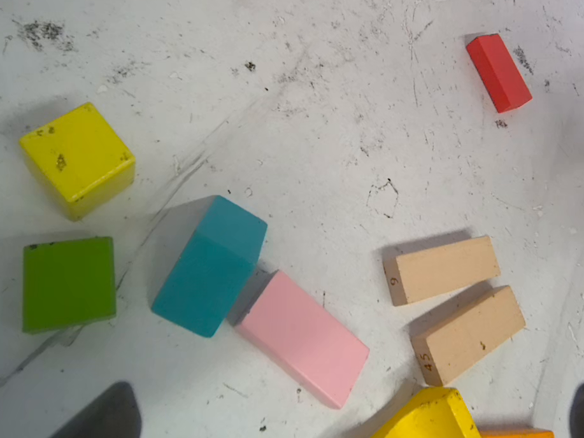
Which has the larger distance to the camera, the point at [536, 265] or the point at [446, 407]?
the point at [536, 265]
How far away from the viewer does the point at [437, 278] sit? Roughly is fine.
25 centimetres
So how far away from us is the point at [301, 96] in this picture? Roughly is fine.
26 centimetres
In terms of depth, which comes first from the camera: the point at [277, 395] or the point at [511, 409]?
the point at [277, 395]
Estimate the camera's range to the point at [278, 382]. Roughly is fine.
22 centimetres
